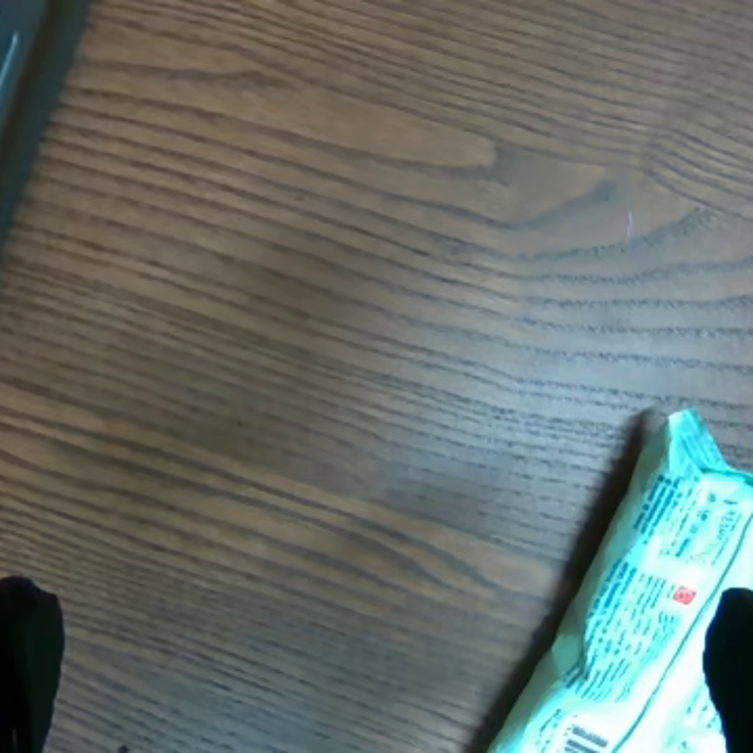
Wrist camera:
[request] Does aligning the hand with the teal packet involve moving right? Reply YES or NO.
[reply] YES
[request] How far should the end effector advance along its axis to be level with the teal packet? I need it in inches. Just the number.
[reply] 2.9
